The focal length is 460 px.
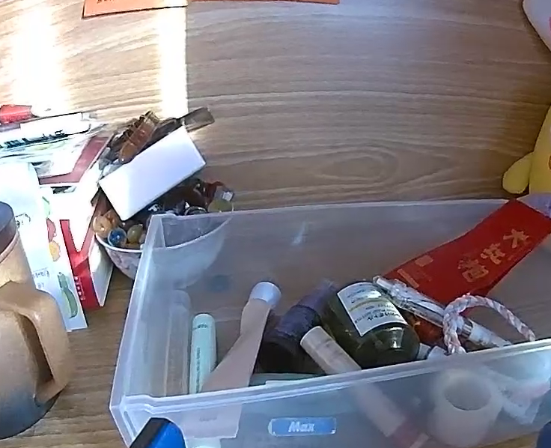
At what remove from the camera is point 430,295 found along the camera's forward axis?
0.885 feet

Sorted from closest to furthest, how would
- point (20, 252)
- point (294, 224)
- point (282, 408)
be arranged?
point (282, 408)
point (20, 252)
point (294, 224)

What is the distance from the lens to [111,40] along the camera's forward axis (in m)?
0.341

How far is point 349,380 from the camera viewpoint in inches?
6.24

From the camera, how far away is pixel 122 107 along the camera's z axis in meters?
0.364

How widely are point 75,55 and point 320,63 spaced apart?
0.677 feet

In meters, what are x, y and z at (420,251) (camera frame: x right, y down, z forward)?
(0.104, 0.019, 0.320)

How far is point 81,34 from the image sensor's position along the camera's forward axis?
33.2 centimetres

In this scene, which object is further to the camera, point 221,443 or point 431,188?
point 431,188

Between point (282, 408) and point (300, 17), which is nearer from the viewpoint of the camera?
point (282, 408)

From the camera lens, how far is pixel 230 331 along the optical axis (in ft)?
0.979

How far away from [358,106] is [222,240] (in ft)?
0.599

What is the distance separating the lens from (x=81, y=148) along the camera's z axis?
290mm

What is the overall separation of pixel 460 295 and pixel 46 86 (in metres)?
0.358

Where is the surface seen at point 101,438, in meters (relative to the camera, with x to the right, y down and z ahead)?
(-0.101, 0.112, 0.222)

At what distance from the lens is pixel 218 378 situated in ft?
0.743

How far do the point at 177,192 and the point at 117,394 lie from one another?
0.719 feet

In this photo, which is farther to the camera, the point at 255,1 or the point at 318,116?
the point at 318,116

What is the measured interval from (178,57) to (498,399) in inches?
13.14

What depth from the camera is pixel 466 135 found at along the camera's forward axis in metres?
0.421

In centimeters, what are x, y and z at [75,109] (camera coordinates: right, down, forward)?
(-17.1, -10.0, 35.7)

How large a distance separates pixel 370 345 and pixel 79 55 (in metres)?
0.316

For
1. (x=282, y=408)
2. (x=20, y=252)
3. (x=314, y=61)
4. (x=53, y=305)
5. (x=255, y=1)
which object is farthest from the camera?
(x=314, y=61)
